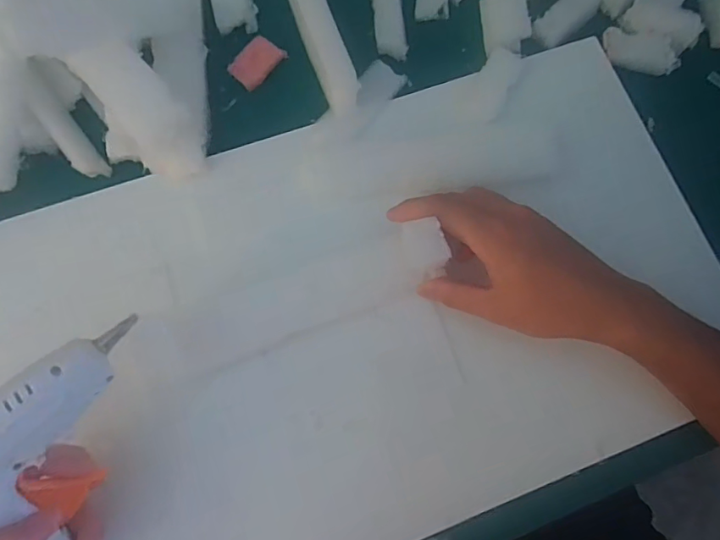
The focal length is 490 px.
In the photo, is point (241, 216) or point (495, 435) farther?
point (241, 216)

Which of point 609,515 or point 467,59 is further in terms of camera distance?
point 609,515

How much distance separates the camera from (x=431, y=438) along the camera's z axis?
0.33m

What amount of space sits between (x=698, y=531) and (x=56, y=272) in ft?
4.28

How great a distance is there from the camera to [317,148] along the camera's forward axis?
1.211ft

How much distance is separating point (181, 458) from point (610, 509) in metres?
0.40

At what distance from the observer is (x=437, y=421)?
0.34 m

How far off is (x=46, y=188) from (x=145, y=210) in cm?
7.1

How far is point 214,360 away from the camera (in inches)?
13.68

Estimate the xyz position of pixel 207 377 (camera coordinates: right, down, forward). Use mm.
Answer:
(-100, 71, 346)

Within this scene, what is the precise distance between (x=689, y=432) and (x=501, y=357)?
13.3 cm

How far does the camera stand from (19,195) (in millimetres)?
373

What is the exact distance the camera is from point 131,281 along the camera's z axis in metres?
0.36

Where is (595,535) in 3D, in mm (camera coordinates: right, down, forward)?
(225, 250, 456)

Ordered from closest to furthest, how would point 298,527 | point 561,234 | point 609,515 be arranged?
point 561,234 < point 298,527 < point 609,515

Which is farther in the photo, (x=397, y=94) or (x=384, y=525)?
(x=397, y=94)

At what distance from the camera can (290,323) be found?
34.8 centimetres

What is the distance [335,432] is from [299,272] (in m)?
0.11

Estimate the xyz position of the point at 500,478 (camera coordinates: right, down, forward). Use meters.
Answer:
(0.095, 0.138, 0.326)

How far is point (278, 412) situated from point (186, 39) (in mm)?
295

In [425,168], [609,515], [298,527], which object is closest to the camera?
[298,527]

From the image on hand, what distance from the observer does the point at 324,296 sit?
349 mm

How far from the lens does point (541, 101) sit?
363 mm
